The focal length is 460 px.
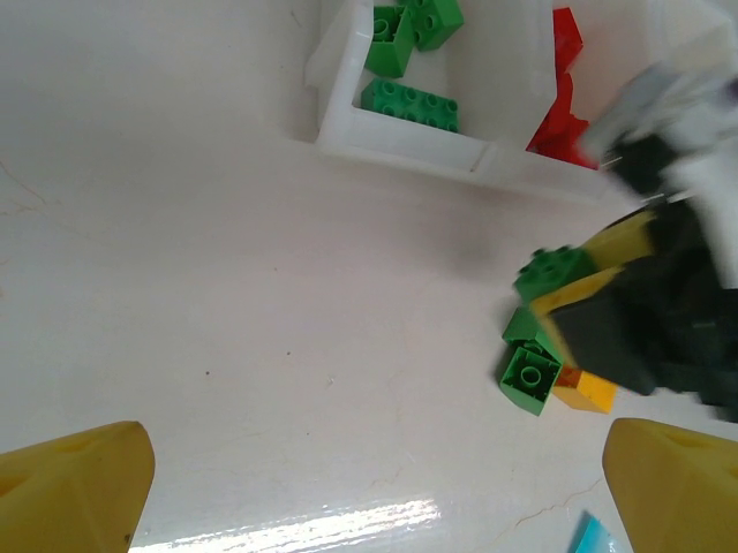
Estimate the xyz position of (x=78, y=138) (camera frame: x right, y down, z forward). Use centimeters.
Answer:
(-14.3, -6.8, 22.1)

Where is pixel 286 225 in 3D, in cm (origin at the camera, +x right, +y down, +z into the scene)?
(-4.8, -3.0, 26.4)

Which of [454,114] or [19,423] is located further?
[454,114]

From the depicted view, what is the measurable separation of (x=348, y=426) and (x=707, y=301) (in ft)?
0.618

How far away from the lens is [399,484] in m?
0.277

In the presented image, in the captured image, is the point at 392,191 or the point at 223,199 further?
the point at 392,191

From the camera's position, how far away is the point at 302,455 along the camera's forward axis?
25.2 centimetres

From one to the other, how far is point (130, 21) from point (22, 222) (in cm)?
12.0

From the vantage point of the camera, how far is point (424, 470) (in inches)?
11.27

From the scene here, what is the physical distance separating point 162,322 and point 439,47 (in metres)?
0.270

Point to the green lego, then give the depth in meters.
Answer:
(551, 272), 0.245 meters

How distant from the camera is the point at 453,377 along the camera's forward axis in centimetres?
30.5

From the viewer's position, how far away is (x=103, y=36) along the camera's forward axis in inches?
9.13

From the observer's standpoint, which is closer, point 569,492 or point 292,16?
point 292,16

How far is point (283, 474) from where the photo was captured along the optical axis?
24.6 cm

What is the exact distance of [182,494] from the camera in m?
0.223

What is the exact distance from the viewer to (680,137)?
0.148m

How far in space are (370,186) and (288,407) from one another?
145 millimetres
